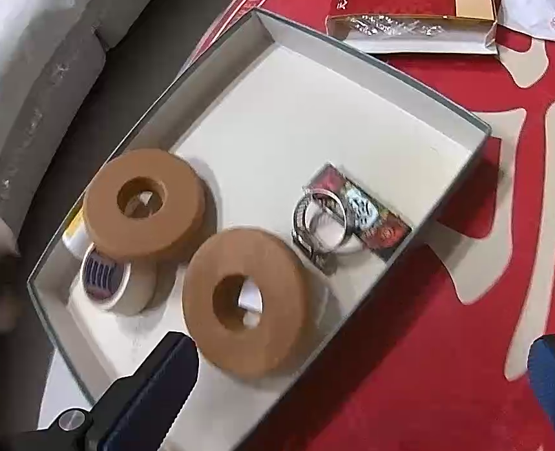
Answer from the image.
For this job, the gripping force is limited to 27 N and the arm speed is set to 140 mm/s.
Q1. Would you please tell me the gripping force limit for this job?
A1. 27 N

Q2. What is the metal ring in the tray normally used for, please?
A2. A ring like that is normally used for holding keys together.

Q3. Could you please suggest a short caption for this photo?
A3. Shallow box of small items

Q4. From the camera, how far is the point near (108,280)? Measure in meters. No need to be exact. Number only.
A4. 0.28

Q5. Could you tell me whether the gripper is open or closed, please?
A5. The gripper is open, with its fingers apart.

